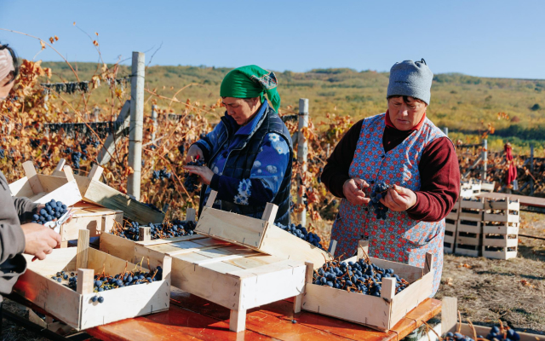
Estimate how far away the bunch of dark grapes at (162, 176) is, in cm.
384.8
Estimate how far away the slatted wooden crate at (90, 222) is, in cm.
271.5
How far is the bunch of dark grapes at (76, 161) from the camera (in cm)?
478.9
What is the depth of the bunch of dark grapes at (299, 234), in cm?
240.2
